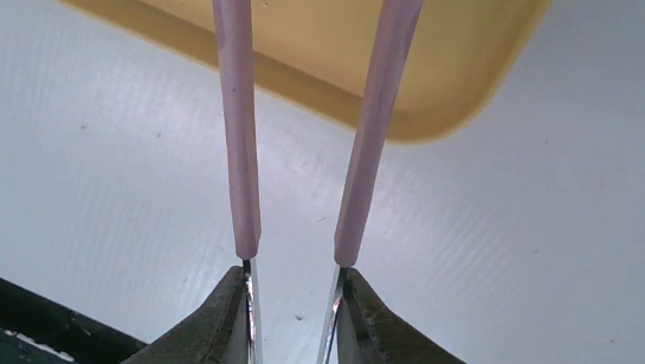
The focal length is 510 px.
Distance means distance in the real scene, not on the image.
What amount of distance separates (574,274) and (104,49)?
228 mm

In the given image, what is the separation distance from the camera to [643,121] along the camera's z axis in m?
0.197

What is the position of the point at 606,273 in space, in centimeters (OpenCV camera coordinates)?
(12.6, 4.1, 22.9)

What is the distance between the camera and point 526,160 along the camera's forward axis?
0.210m

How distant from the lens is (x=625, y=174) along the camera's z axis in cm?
20.7

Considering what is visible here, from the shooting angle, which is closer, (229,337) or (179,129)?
(229,337)

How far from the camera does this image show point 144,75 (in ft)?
0.711

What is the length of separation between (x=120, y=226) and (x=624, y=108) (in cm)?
23.0

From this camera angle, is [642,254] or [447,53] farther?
[642,254]

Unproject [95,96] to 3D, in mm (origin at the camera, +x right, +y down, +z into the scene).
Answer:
(-101, -38, 225)

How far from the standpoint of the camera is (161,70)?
0.704 ft

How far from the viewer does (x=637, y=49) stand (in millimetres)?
186

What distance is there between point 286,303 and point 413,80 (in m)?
0.131

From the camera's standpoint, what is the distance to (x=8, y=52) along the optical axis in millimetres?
221

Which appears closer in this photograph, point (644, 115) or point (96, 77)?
point (644, 115)

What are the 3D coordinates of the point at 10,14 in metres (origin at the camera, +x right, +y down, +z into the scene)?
(-0.132, -0.070, 0.213)

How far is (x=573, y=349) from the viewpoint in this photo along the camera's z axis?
9.87 inches

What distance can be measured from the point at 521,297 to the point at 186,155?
0.170 metres

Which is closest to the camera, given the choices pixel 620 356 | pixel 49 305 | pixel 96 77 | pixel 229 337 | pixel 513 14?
pixel 229 337

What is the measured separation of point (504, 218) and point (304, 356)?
0.134 meters

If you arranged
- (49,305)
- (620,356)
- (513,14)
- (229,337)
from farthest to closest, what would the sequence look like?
(49,305) → (620,356) → (513,14) → (229,337)

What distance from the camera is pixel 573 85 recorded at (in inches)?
7.64
